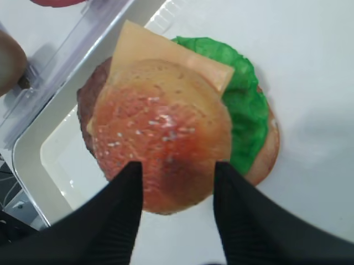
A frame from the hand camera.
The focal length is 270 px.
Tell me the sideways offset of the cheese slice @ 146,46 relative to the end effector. Left by 0.8 inches.
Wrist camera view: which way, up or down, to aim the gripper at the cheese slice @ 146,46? Up.
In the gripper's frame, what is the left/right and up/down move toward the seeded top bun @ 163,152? Left by 0.3 inches, up by 0.4 inches.
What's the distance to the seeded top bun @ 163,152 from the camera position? Approximately 5.0 inches.
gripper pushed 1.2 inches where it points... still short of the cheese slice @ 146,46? Yes.
